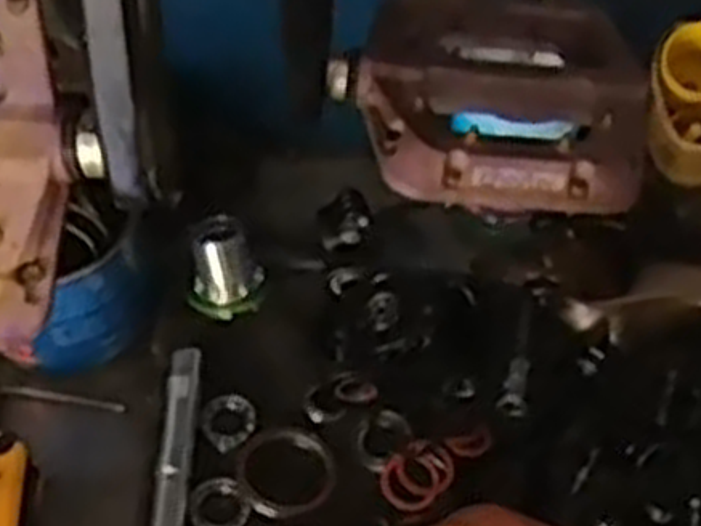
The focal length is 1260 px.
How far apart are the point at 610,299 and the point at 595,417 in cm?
7.6

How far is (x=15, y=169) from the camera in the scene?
32.8 cm

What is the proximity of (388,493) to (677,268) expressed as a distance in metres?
0.192

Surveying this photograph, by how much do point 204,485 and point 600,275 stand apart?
0.801ft

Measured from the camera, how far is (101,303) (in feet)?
2.109

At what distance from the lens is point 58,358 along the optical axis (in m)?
0.657

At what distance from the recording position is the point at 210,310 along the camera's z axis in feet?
2.250

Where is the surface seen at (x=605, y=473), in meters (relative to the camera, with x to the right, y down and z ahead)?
(0.128, 0.106, 0.622)

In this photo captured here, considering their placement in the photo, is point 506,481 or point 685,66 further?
point 685,66

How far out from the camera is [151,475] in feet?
2.090

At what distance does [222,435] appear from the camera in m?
0.652

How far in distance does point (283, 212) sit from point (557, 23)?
28.3cm

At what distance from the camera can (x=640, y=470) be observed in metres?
0.618

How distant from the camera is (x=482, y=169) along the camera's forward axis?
40.1 centimetres

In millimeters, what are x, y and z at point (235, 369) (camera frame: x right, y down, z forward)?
(-61, 57, 672)

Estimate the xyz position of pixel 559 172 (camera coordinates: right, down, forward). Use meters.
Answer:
(0.067, -0.029, 0.404)

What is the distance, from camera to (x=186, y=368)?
65.8 centimetres

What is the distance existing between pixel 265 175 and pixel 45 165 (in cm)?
43.4

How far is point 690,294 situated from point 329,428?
20.1 centimetres
